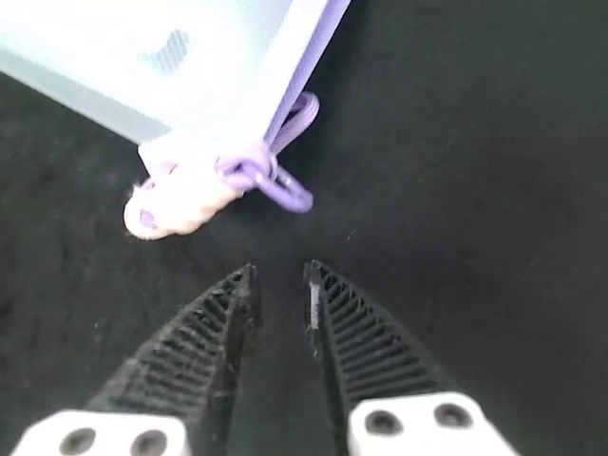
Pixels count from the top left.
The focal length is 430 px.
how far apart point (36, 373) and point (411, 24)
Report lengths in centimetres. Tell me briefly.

The segment joining point (36, 373) and point (411, 24) has a length of 20.0 cm.

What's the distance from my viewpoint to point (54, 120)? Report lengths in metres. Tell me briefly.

The depth of point (54, 120) is 0.160 m.

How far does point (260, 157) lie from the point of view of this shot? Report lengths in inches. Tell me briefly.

The depth of point (260, 157) is 4.7 in.

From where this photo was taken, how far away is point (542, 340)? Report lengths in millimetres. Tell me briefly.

From the viewpoint of this photo, point (542, 340) is 181 mm away.

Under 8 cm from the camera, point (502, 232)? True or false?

False.

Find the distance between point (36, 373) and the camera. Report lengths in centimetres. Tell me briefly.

Measured from the camera, point (36, 373) is 15.2 cm away.

